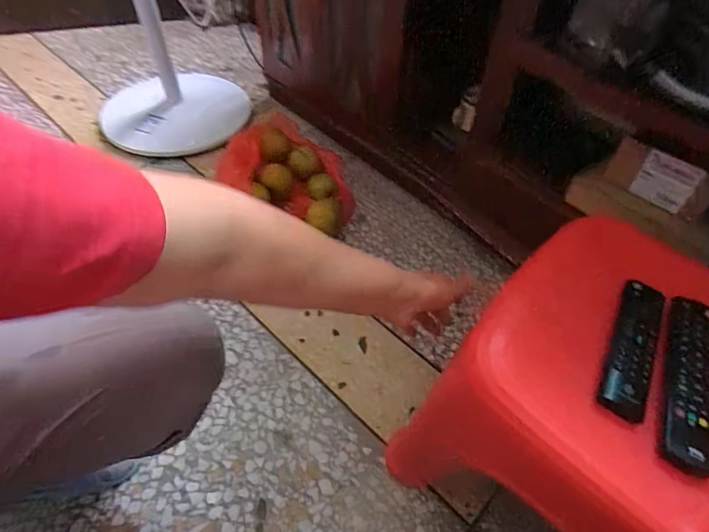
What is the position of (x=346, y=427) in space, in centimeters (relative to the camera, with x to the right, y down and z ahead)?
(-1.2, 25.0, 69.3)

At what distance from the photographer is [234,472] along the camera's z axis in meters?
0.647

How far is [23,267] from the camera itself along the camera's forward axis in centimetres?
19.8

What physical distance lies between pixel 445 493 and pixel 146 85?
120.4 centimetres

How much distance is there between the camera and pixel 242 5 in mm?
1302

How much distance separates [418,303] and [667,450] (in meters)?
0.257

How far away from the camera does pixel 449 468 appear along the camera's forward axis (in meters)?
0.633

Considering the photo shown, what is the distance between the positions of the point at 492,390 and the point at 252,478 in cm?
39.9

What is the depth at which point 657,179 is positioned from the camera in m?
0.644

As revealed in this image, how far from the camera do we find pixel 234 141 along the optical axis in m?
1.047

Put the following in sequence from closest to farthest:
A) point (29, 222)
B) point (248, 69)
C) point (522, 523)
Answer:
point (29, 222) → point (522, 523) → point (248, 69)

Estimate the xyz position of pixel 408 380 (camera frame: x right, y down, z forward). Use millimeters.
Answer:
(92, 192, 746)

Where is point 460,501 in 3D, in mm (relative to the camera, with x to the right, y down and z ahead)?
(150, 332, 625)

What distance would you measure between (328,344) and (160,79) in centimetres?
88.0

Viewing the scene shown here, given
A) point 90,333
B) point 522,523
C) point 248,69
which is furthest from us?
point 248,69

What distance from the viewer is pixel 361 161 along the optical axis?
40.23 inches

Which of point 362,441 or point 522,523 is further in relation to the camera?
point 362,441

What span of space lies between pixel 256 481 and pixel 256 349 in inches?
8.29

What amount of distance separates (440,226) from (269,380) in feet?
1.519

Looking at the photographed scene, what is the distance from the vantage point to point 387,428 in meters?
0.697

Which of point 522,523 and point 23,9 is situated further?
point 23,9

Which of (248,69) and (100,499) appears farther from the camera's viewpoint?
(248,69)

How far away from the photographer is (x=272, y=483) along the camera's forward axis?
639 mm
